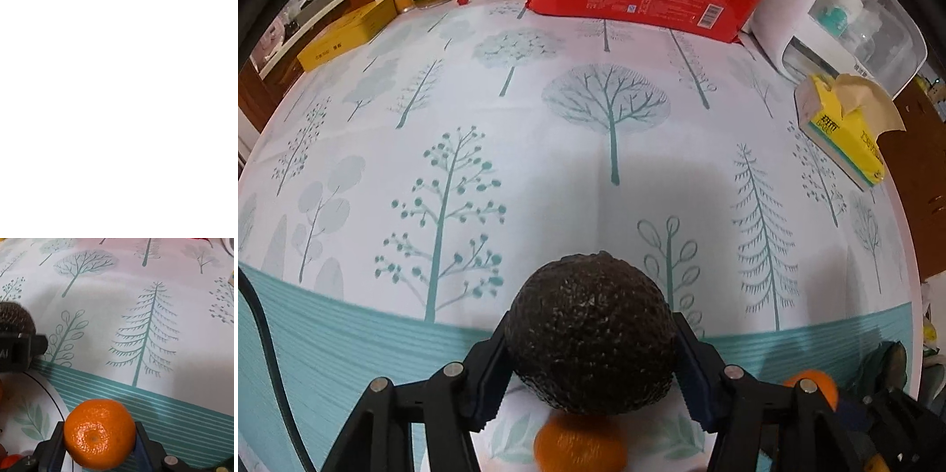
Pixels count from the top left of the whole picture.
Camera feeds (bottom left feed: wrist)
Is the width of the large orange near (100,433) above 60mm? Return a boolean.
false
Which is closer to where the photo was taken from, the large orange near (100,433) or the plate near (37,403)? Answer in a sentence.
Weighing the large orange near (100,433) against the plate near (37,403) for camera distance, the nearer is the large orange.
